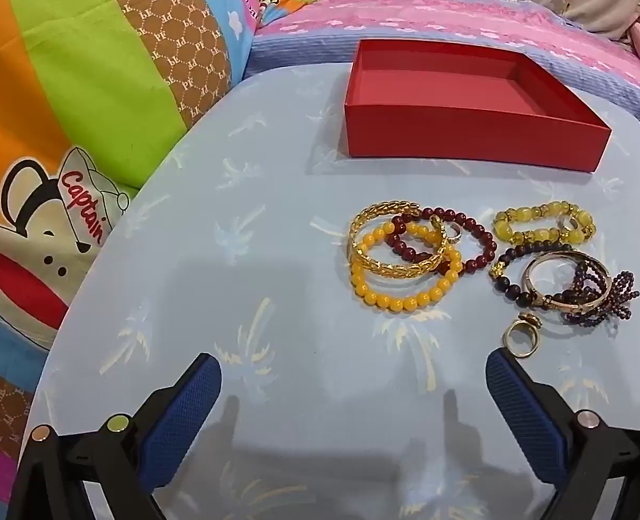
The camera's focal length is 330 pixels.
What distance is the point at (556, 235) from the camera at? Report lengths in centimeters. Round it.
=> 18 cm
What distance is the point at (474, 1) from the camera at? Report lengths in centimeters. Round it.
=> 74 cm
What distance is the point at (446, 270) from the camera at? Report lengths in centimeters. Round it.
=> 18 cm
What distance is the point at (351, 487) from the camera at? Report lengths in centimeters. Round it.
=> 12 cm
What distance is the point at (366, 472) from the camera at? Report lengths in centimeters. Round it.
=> 12 cm
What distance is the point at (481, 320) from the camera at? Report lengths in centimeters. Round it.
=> 16 cm
